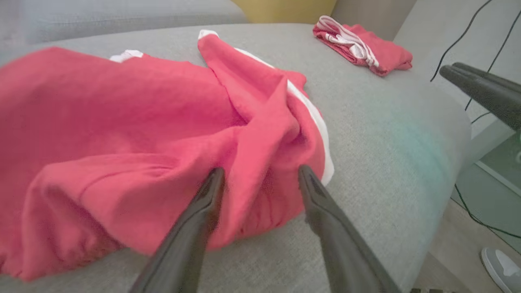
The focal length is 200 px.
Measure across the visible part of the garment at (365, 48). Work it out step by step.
Physical size ~ 21.8 cm
Edges: (317, 23), (405, 69)
Apparent size = sqrt((405 - 317)**2 + (69 - 23)**2) = 99 px
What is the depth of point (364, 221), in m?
0.166
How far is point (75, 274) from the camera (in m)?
0.097
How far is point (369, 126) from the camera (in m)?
0.246
